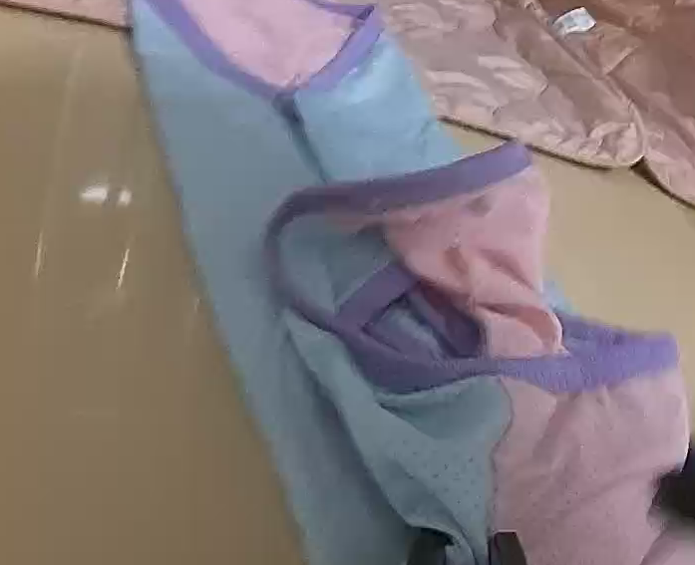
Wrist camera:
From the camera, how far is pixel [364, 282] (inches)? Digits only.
8.5
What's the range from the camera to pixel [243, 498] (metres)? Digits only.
0.169
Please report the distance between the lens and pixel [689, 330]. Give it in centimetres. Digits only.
33.6
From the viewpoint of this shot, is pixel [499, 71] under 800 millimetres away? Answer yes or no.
Yes
